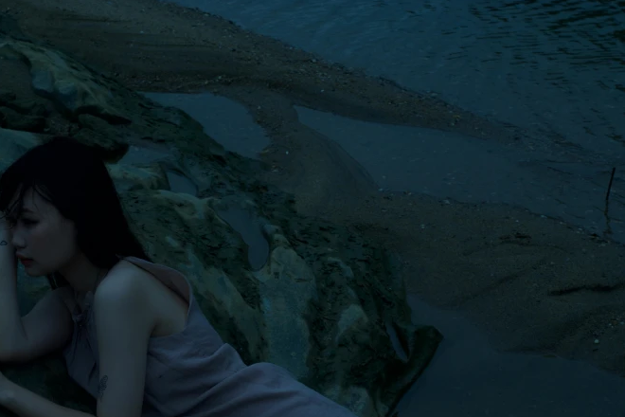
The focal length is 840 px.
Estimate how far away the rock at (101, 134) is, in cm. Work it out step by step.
Edges: (77, 116), (125, 153)
Physical span ~ 35.3 cm
Apparent span = sqrt((125 - 77)**2 + (153 - 116)**2) = 61 px
Distance from the camera = focal length * physical span / apparent span = 840 * 35.3 / 61 = 486.1 cm
